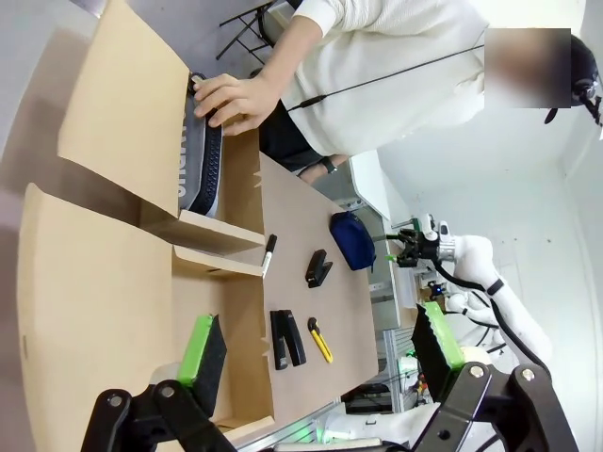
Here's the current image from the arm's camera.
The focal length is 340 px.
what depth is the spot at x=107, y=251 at 27.3 cm
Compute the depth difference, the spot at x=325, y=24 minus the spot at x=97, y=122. 32.9 cm
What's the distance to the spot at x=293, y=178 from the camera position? 89.4 cm
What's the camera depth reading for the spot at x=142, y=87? 33.7 cm
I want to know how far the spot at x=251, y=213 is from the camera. 57.4 cm
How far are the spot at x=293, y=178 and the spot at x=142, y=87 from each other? 58.0 cm
